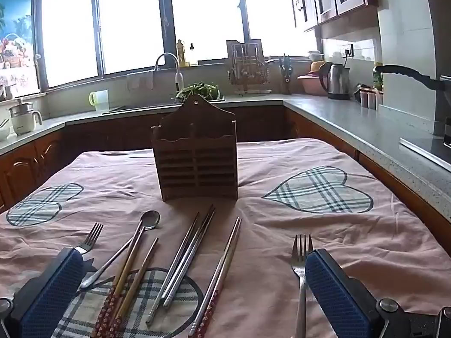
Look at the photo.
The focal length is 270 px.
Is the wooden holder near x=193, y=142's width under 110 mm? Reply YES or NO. NO.
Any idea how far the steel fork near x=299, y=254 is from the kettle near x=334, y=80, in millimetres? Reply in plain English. Roughly 1448 mm.
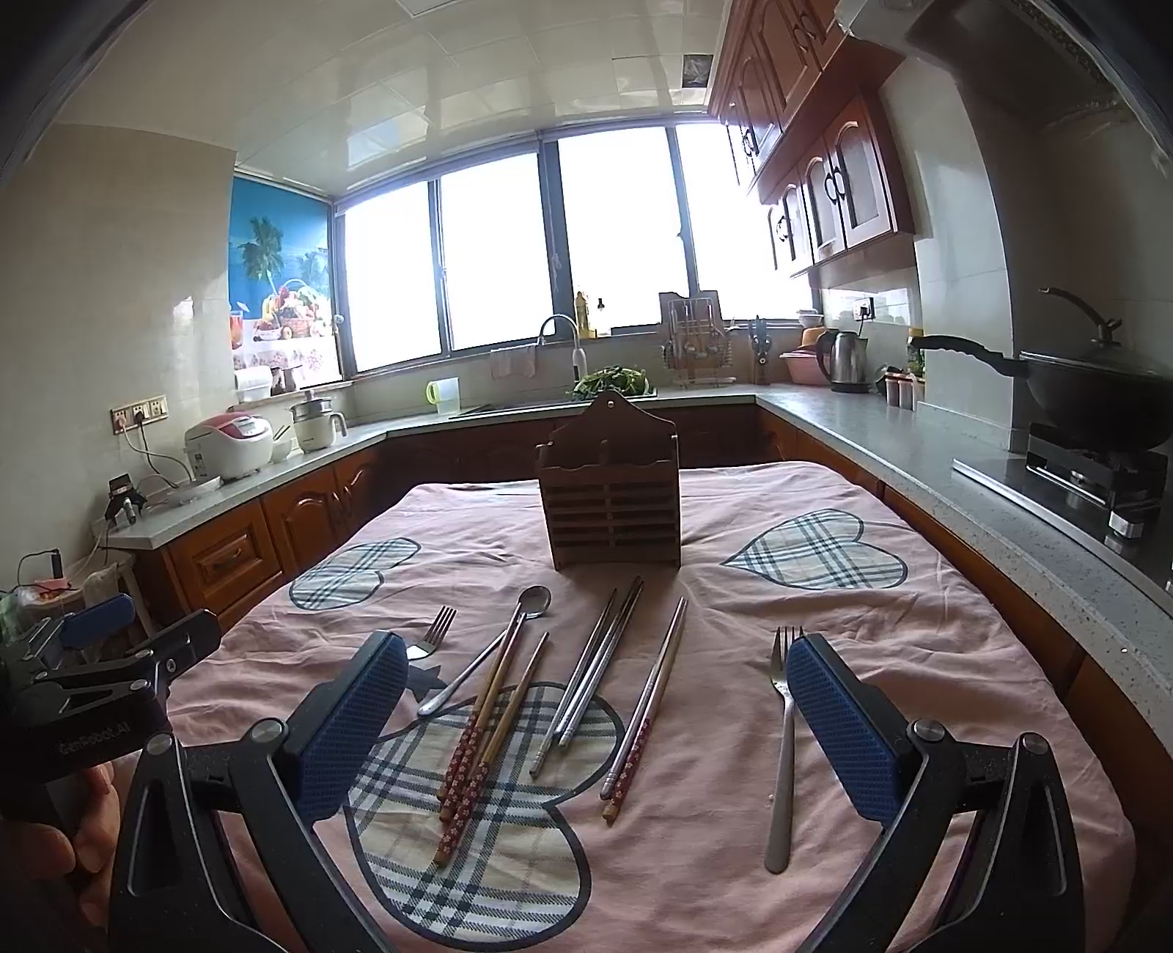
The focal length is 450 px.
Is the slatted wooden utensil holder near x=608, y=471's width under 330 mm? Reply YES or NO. YES.
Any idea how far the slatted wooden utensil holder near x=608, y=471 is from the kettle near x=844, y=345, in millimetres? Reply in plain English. Roughly 1360 mm.
